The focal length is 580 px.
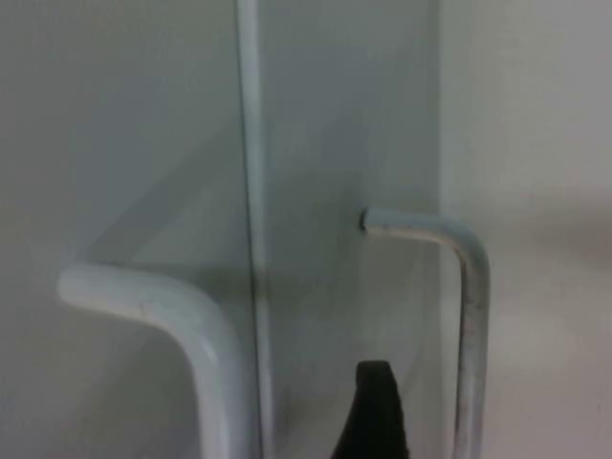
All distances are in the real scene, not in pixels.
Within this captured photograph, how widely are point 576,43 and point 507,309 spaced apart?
0.080 m

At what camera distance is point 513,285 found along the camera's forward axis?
0.182 meters

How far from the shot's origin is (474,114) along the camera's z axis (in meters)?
0.180

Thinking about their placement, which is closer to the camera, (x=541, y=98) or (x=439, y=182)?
(x=541, y=98)

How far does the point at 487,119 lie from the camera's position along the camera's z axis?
0.179m

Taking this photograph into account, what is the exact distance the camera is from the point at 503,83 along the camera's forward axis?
174 mm

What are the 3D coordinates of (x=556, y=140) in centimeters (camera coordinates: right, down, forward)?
(7.0, -2.8, 16.8)

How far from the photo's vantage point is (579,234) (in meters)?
0.169

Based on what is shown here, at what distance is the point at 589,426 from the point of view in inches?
6.89

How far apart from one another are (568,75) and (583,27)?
0.013 m

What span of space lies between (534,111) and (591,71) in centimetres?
1.8

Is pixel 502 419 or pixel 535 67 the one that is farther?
pixel 502 419

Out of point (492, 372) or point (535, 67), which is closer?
point (535, 67)

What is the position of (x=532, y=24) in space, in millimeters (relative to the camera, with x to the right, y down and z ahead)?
(63, -61, 167)

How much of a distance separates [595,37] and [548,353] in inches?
3.59

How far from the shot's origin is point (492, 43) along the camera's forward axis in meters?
0.174

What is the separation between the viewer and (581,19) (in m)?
0.160

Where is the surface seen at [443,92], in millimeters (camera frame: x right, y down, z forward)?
(42, -46, 185)

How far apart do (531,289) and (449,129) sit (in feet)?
0.181

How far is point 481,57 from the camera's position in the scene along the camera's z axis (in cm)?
17.7
